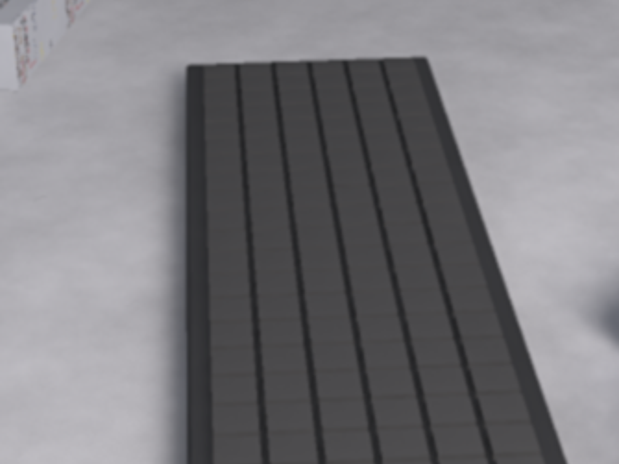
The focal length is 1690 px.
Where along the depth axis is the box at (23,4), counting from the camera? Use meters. 0.909m
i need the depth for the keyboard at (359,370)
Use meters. 0.628m
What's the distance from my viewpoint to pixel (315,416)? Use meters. 0.601m
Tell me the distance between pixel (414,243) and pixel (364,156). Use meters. 0.093m
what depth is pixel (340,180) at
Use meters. 0.762m
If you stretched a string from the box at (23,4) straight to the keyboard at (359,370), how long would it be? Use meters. 0.374m
